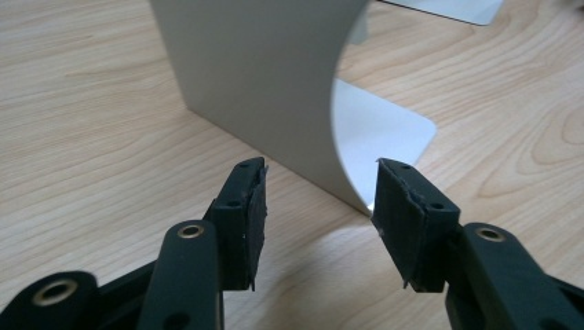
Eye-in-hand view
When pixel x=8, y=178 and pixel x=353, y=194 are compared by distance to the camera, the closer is pixel x=353, y=194.
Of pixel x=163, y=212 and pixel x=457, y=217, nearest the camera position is pixel x=457, y=217.
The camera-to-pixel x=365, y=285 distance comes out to 121 mm.
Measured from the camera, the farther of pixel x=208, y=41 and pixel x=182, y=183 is pixel x=182, y=183.
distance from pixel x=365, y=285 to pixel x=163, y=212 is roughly 98 mm
